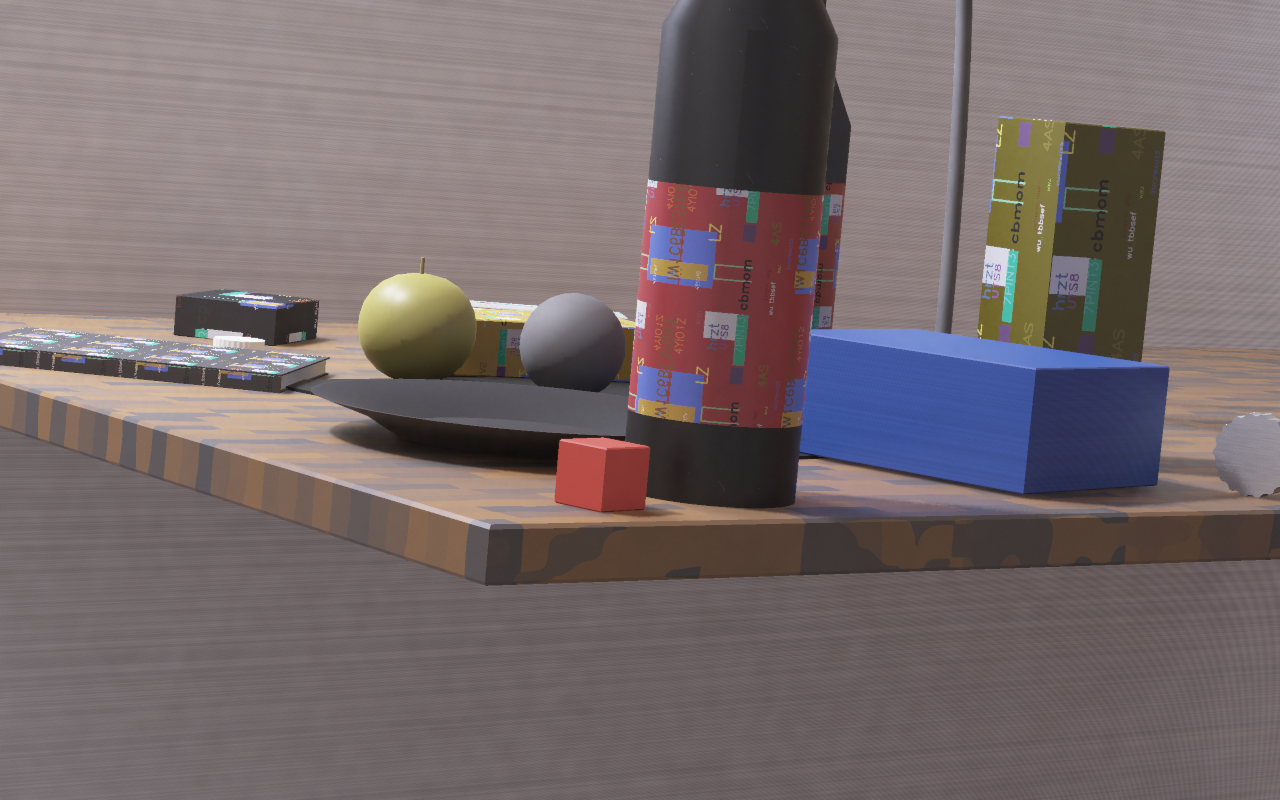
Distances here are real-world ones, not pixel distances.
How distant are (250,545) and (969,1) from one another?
26.90 inches

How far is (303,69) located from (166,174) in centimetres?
13.9

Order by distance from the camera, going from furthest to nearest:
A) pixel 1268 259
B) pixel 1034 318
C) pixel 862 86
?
1. pixel 1268 259
2. pixel 862 86
3. pixel 1034 318

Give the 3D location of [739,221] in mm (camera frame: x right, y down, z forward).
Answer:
(48, -87, 1480)

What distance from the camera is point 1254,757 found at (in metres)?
3.07

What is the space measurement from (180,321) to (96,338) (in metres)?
0.19

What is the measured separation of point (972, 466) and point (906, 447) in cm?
4.6

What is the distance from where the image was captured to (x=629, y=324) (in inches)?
81.83

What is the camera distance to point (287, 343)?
2.15 metres

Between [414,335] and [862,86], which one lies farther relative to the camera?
[862,86]

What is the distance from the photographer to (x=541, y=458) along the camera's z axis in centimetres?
160.4

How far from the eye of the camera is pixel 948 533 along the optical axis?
1536 mm

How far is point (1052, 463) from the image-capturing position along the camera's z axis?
1.65m

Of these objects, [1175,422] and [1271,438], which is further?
[1175,422]

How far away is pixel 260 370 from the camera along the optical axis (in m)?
1.84

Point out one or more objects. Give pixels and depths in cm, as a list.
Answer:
- box (1071,236): 179.9 cm

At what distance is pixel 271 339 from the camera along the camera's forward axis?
2117 millimetres

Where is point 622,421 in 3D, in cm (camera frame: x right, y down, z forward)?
(-1.0, 1.2, 173.4)
